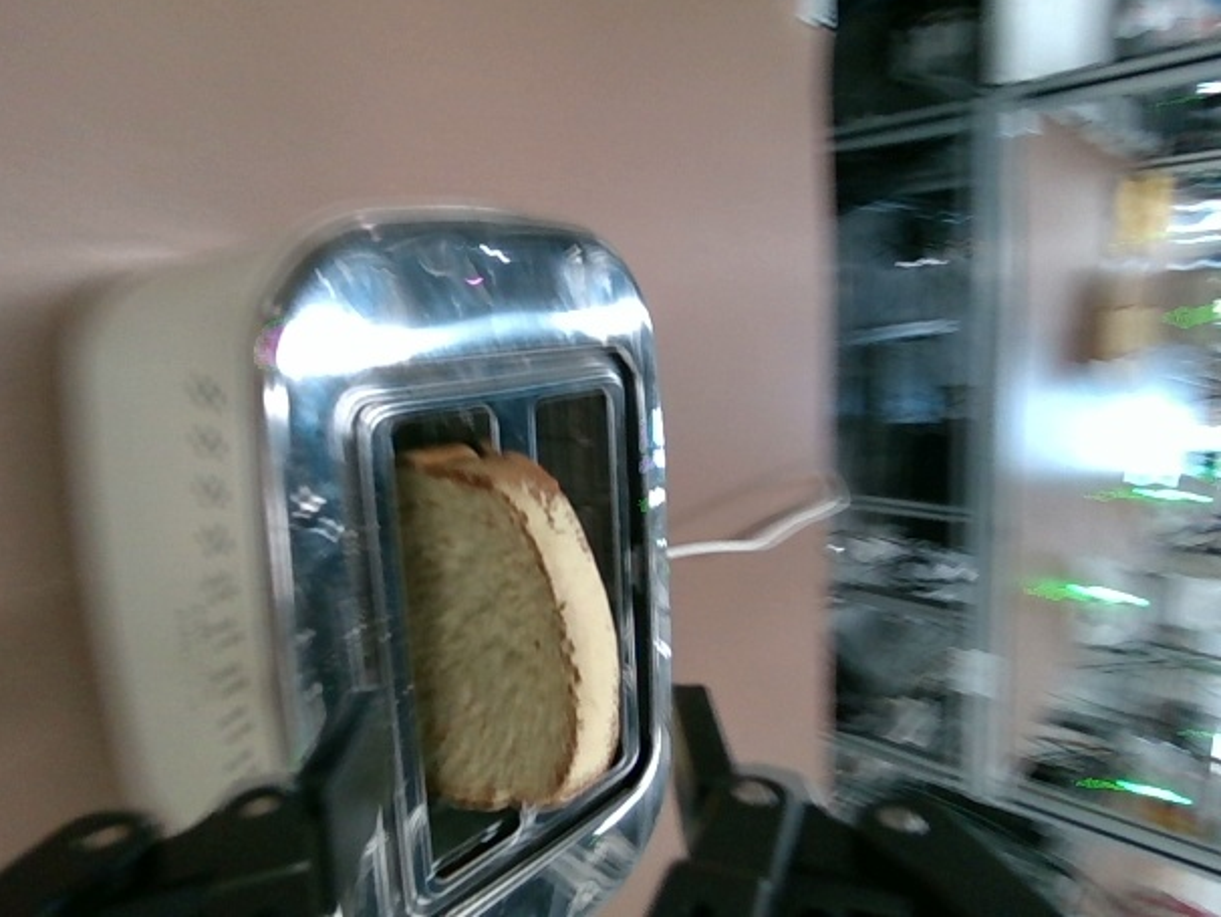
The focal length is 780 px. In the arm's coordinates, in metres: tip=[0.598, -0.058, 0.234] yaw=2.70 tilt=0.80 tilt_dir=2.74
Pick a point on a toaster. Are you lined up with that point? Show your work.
Toaster: at (154, 555)
Spot straight below the gripper: (372, 650)
Gap right in the picture ≈ -0.023 m
Gap up in the picture ≈ 0.014 m
Picture right, in the arm's axes = (cos(yaw), sin(yaw)) = (cos(2.70), sin(2.70)) = (-0.904, 0.427)
Picture up, in the arm's axes = (-sin(yaw), cos(yaw)) = (-0.427, -0.904)
Move = gap right × picture right + gap up × picture up = -0.023 × (-0.904, 0.427) + 0.014 × (-0.427, -0.904) = (0.015, -0.022) m
Target = tip + move = (0.598, -0.058) + (0.015, -0.022) = (0.613, -0.080) m
Length of the move = √(0.015² + (-0.022)²) = 0.027 m
Lined up (within 0.02 m)? 0.027 ≥ 0.02, so no
